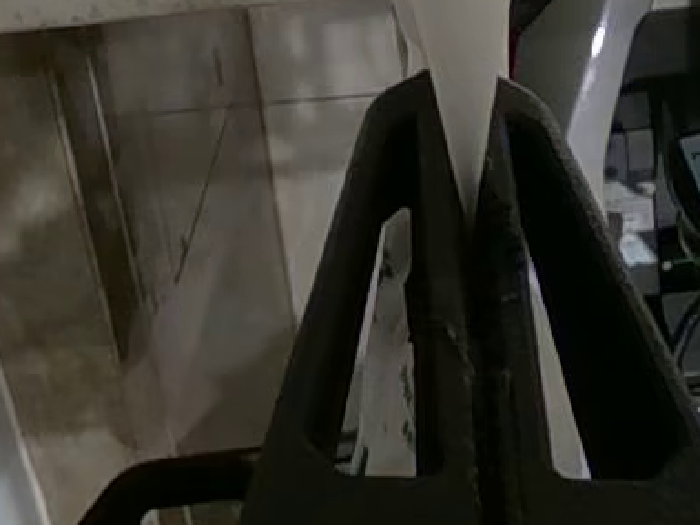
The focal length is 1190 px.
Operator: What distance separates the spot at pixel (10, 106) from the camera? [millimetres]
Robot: 583 mm
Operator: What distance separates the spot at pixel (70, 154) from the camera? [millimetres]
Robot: 605 mm
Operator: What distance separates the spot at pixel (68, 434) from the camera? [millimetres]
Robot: 671 mm
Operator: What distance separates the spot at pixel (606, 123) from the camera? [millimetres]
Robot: 935 mm
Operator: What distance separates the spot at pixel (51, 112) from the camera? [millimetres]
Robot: 592 mm
